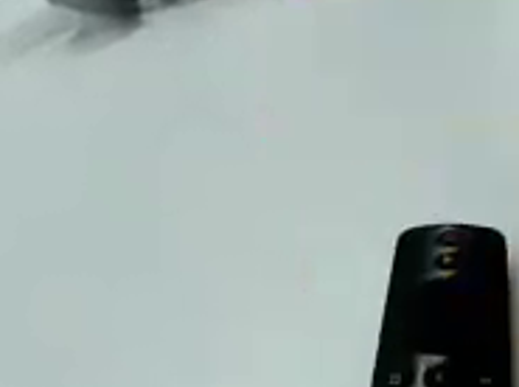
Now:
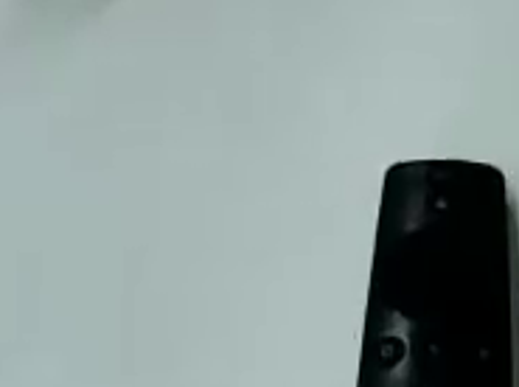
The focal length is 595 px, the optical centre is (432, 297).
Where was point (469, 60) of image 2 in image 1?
[70, 142]
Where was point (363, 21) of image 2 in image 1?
[62, 109]
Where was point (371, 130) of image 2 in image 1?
out of view
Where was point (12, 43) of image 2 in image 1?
out of view
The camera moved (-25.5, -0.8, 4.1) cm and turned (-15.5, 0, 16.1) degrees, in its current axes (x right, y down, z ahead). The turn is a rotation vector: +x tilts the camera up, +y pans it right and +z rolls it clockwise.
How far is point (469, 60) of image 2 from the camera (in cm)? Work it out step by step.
In image 1: (70, 142)
Lens distortion: too large to triangulate
Depth by eye ~ 22.6 cm
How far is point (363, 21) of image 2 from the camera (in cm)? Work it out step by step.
In image 1: (62, 109)
Lens distortion: too large to triangulate
Depth by eye ~ 25.3 cm
